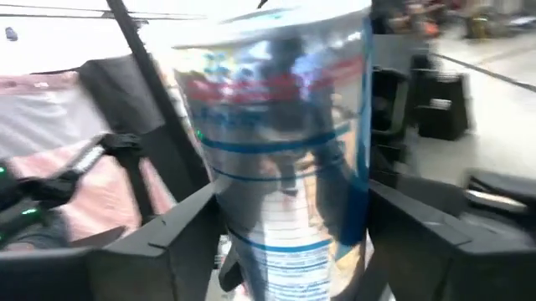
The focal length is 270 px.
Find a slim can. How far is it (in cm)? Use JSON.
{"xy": [274, 84], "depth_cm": 6.3}
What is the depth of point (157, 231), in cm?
6.6
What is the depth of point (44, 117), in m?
1.973
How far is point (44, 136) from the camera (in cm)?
197.8
